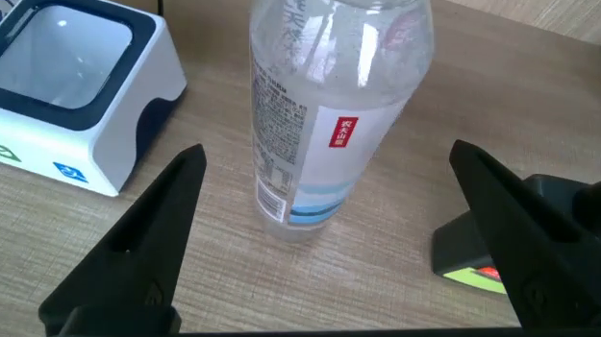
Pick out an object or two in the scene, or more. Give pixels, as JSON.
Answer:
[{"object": "bottle", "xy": [327, 112]}, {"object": "scanner", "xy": [77, 87]}]

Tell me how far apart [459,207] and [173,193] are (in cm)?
24.3

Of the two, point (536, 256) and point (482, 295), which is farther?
point (482, 295)

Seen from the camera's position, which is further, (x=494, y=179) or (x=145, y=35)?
(x=145, y=35)

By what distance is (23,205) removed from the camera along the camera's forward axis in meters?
0.219

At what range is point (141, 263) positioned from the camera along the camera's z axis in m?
0.075

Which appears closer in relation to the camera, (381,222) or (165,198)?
(165,198)

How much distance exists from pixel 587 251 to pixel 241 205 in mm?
205

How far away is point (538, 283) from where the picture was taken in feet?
0.252

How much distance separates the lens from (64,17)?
0.756 ft

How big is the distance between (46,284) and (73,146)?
9.2 cm

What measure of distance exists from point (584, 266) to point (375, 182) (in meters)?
0.193

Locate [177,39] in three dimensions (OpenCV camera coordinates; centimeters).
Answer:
(-11.8, -12.4, 30.1)

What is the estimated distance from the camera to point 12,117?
193 millimetres

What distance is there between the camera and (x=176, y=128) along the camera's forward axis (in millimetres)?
263

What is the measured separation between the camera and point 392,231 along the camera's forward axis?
244mm

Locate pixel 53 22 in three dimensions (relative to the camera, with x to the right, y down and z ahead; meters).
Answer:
(-0.181, -0.107, 0.229)

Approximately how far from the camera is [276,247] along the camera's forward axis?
9.18 inches
